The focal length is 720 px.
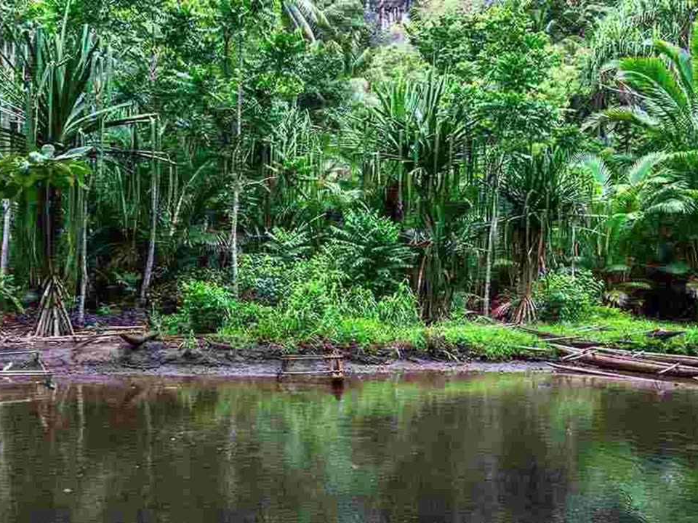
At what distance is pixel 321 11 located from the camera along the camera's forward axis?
27.8 meters

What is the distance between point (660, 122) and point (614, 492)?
14409 mm

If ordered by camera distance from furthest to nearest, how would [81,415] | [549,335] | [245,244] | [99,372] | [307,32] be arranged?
[307,32] → [245,244] → [549,335] → [99,372] → [81,415]

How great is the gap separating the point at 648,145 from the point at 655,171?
6.12ft

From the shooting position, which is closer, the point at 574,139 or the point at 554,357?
the point at 554,357

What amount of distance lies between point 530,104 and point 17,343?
1036cm

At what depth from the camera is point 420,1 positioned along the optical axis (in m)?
33.7

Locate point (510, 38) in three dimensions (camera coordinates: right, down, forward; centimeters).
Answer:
(340, -470, 1530)

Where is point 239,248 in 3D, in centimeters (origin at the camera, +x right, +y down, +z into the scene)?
(-248, -29, 1635)

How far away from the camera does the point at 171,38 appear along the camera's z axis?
1373cm

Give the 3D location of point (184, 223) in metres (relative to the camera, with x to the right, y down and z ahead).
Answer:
(-3.57, -0.83, 15.65)

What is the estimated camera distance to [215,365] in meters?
11.8

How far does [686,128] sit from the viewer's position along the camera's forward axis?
17380mm

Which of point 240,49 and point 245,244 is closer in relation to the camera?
point 240,49

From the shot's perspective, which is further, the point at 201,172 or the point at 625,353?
the point at 201,172

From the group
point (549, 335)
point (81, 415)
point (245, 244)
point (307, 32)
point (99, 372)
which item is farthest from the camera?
point (307, 32)

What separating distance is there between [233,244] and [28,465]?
7881 millimetres

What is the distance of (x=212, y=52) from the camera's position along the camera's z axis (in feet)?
45.8

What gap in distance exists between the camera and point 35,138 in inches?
477

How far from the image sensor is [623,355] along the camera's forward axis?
12331 mm

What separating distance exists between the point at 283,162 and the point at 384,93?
2.61m

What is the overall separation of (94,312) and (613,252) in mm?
11983

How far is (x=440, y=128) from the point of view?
14.6 metres
